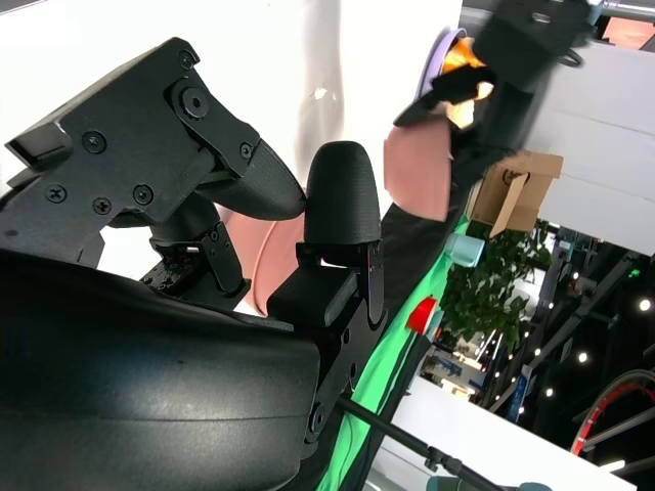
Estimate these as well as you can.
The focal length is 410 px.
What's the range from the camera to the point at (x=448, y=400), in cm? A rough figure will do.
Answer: 199cm
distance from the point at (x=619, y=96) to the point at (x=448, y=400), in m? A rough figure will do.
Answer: 1.64m
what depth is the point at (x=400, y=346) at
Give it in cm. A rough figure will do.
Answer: 103cm
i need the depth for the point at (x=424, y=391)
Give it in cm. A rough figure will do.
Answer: 202cm
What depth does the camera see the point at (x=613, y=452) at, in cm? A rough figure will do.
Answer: 437cm
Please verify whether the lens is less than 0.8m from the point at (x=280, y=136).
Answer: yes
